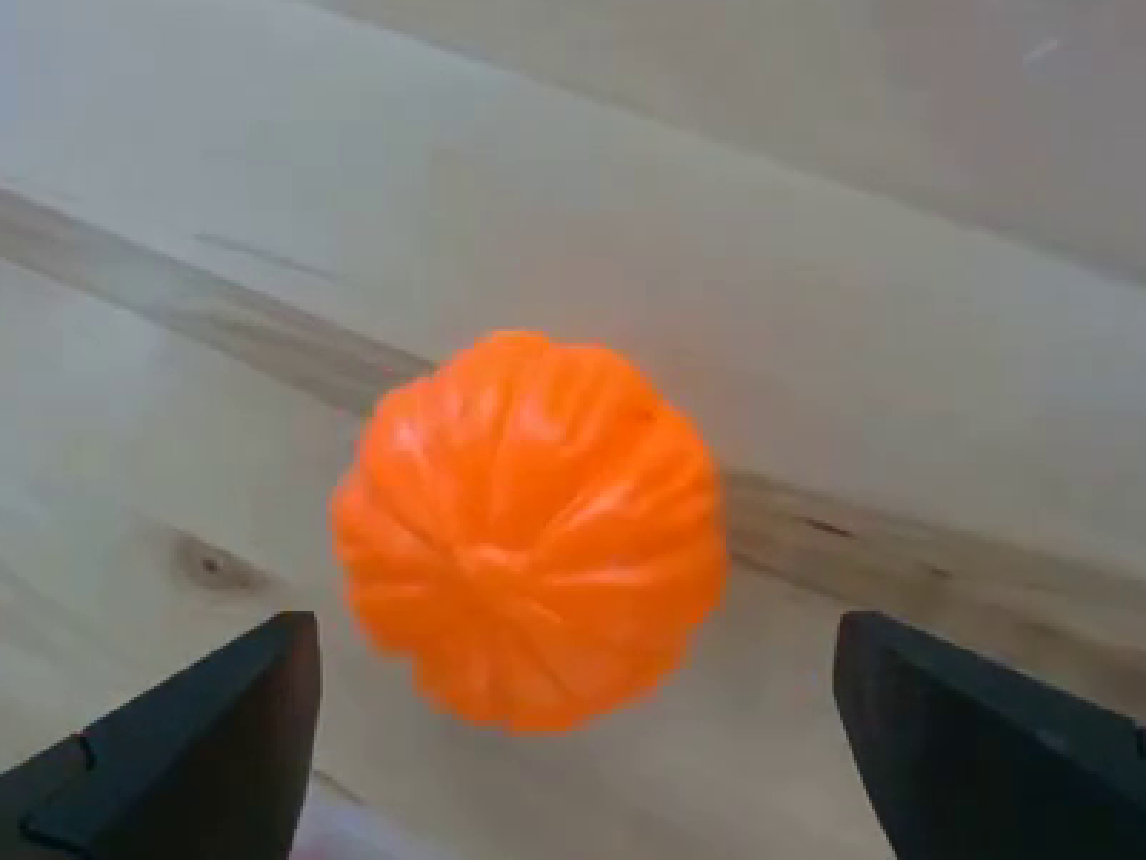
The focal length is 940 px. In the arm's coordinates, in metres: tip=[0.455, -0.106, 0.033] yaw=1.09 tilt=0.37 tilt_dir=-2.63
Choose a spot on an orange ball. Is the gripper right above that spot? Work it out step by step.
Orange ball: pixel (527, 527)
Going straight down, the gripper lands at: (609, 645)
Error right in the image ≈ -0.011 m
Error up in the image ≈ 0.014 m
Image right, in the arm's axes = (cos(yaw), sin(yaw)) = (cos(1.09), sin(1.09)) = (0.462, 0.887)
Image up, in the arm's axes = (-sin(yaw), cos(yaw)) = (-0.887, 0.462)
Move = error right × image right + error up × image up = -0.011 × (0.462, 0.887) + 0.014 × (-0.887, 0.462) = (-0.018, -0.003) m
New position = tip + move = (0.455, -0.106) + (-0.018, -0.003) = (0.437, -0.109) m
Length of the move = √((-0.018)² + (-0.003)²) = 0.018 m
Lined up (within 0.02 m)? 0.018 < 0.02, so yes
